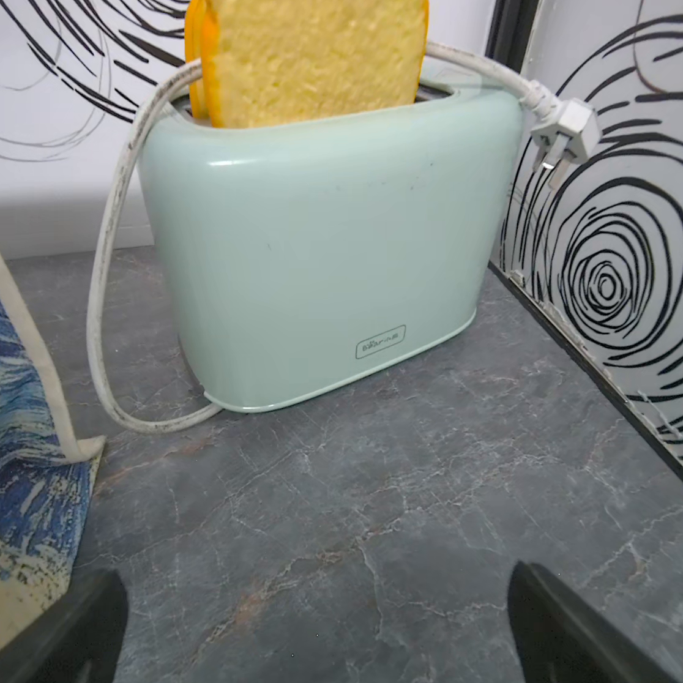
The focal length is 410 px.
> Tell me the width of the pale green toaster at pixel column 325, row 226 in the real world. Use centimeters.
Maybe 14.8 cm.
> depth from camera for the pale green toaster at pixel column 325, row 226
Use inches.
Looks like 8.0 in.
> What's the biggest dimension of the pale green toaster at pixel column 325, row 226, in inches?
My estimate is 8.3 in.
